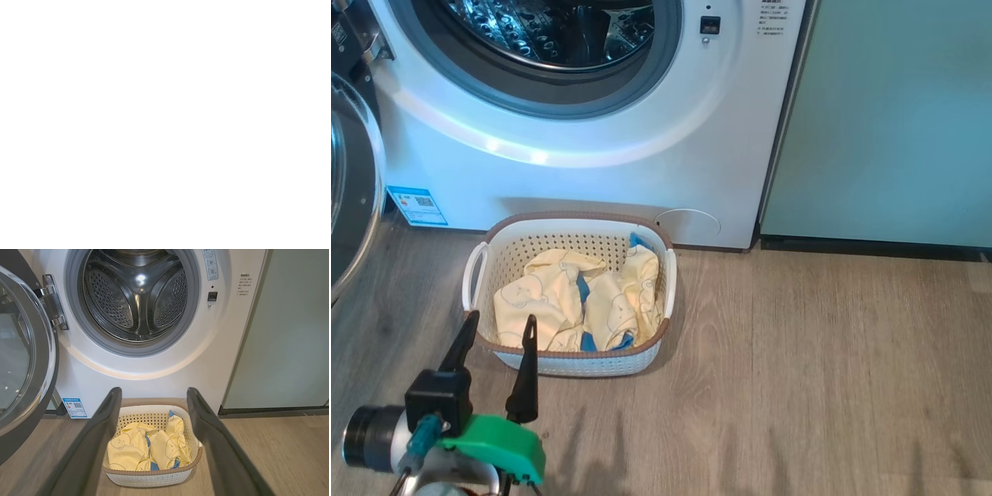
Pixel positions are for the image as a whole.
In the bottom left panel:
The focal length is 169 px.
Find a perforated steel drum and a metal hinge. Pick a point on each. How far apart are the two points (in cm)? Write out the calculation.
Perforated steel drum: pixel (137, 294), depth ≈ 42.7 cm
Metal hinge: pixel (53, 302), depth ≈ 42.1 cm
Difference across the image ≈ 21.6 cm
Depth difference = 42.7 - 42.1 = 0.6 cm
Distance = sqrt(difference across the image^2 + depth difference^2) = sqrt(21.6^2 + 0.6^2) = 21.6 cm
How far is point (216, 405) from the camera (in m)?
0.64
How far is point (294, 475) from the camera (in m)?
0.52
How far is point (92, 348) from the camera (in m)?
0.51
